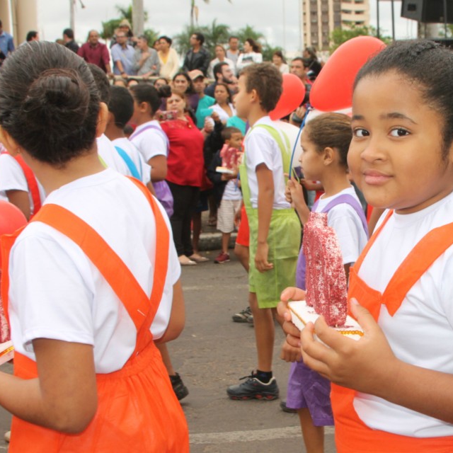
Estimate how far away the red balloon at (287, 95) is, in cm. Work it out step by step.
Edge pixels: (292, 73), (276, 120)
Real span ≈ 39.0 cm
Apparent span = √((292 - 276)² + (120 - 73)²) = 50 px
Focal length ≈ 730 px
Distance = focal length × real span / apparent span = 730 × 39.0 / 50 = 569.4 cm
